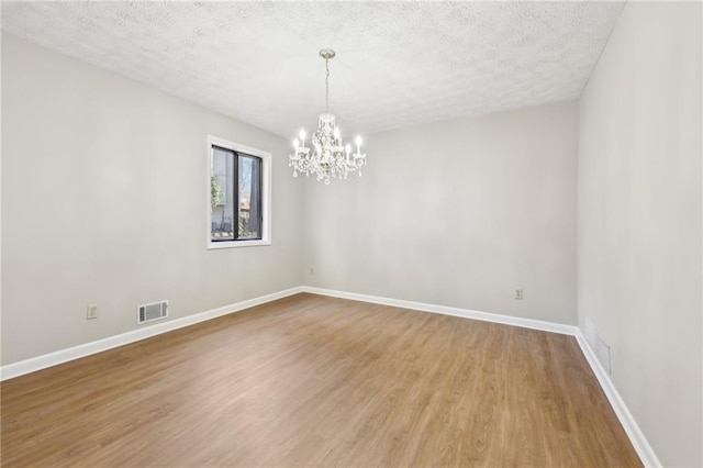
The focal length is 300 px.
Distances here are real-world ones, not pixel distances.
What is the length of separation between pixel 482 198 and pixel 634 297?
8.09ft

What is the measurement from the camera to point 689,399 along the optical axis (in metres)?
1.25

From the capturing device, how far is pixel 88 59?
2.85 m

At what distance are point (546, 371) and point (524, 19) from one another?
9.49 feet

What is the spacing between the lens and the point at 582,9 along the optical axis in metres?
2.11

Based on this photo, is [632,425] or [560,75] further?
[560,75]

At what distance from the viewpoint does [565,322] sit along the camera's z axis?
12.0 feet

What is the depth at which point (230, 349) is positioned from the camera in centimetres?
310

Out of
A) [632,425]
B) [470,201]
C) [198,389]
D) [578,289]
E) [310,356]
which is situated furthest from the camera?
[470,201]

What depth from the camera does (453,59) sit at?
2.77 m

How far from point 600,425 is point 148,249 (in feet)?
14.1

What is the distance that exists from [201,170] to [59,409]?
2780 mm

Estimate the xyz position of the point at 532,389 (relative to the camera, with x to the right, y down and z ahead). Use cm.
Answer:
(144, 123, 238)

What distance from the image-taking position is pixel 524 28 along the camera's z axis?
7.63 feet

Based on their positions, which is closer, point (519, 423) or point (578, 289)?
point (519, 423)

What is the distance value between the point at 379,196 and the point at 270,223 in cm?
188

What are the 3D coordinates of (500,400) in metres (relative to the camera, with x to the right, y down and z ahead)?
(1.10, 1.24, 2.23)

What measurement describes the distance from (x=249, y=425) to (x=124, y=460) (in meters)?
0.65

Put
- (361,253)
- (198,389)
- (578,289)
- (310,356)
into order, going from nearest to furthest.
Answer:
(198,389) → (310,356) → (578,289) → (361,253)

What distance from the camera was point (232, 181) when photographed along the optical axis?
4578mm

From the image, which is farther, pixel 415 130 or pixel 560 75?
pixel 415 130

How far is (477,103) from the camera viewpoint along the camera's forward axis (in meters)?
3.77

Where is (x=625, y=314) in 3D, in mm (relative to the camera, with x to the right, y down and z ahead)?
(1816, 535, 1989)
